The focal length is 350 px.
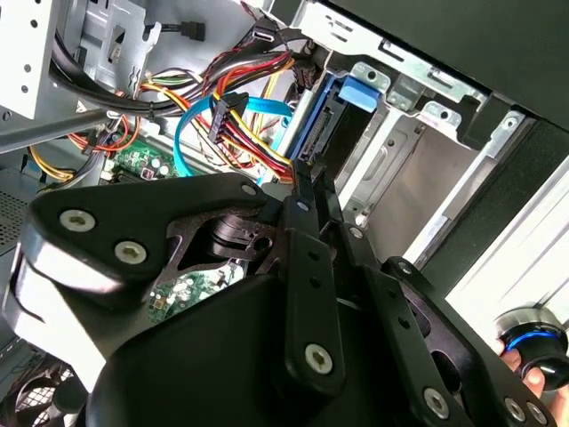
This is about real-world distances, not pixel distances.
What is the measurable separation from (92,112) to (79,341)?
0.868 feet

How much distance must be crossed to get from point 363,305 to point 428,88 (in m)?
0.105

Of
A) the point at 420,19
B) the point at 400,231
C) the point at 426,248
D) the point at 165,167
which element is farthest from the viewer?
the point at 165,167

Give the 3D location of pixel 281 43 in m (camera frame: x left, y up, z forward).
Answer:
(0.001, 0.111, 0.232)

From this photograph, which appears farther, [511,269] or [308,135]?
[511,269]

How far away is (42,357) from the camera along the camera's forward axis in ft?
1.133

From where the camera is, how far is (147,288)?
70 millimetres

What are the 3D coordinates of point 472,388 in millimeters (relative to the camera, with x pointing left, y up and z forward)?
(-47, -44, 87)

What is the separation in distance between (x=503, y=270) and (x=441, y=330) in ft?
1.017

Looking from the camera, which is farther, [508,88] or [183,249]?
[508,88]

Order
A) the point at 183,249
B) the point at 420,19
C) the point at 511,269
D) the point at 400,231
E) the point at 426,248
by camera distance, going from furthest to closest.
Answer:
the point at 511,269 > the point at 400,231 > the point at 426,248 > the point at 420,19 > the point at 183,249

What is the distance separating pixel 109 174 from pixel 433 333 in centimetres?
30.6

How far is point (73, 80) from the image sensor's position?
22.4 cm

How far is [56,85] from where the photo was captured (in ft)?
0.743

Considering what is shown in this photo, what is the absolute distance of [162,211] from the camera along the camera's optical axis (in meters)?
0.085

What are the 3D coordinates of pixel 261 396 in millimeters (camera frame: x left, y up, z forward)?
(4, -32, 62)

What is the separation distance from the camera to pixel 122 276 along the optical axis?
0.065 metres

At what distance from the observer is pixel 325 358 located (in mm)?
65

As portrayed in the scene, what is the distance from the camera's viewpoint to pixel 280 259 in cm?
9.4

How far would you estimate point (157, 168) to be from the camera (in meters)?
0.331

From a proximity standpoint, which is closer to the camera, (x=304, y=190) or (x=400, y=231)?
(x=304, y=190)

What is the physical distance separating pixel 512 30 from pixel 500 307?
0.332 m

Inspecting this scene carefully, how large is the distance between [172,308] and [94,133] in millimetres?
208
